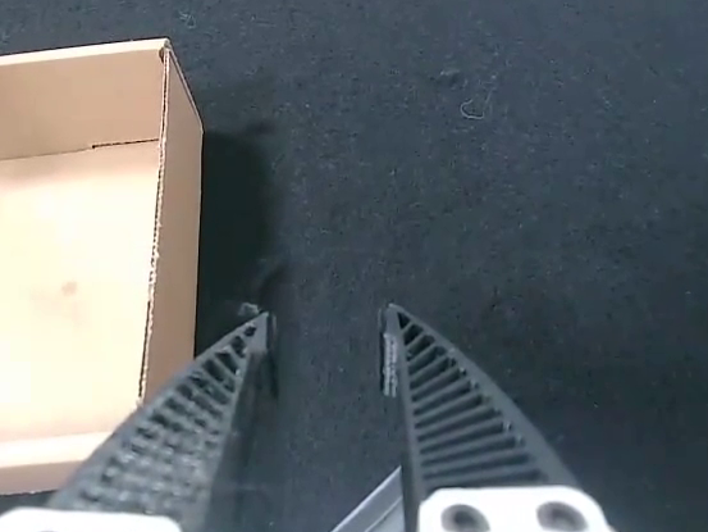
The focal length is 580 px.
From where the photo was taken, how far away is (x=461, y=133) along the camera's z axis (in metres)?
0.246

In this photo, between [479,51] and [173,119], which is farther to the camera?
[479,51]

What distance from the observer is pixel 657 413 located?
191mm

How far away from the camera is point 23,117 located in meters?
0.237

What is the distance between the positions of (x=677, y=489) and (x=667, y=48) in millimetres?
182

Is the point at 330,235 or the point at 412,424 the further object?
the point at 330,235

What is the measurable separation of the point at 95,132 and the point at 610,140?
8.49 inches

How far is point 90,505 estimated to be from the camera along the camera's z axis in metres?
0.081

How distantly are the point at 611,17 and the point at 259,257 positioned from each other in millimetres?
192

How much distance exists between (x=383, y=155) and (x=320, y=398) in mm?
104

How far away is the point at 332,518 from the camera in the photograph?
18.6cm

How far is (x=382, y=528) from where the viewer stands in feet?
0.595

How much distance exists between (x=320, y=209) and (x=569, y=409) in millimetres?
117

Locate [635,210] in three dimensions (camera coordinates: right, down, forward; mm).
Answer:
(106, -21, 224)

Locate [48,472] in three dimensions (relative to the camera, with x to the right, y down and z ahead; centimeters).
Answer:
(-9.0, 6.1, 17.0)

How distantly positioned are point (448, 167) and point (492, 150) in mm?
19

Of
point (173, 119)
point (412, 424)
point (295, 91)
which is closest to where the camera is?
point (412, 424)

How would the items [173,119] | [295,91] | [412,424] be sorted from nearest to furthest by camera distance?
[412,424], [173,119], [295,91]

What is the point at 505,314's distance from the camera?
0.689 feet

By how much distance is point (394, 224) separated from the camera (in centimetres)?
23.0

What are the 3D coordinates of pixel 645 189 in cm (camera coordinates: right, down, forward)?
(11.1, -2.9, 22.7)

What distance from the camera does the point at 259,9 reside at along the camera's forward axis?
0.291m
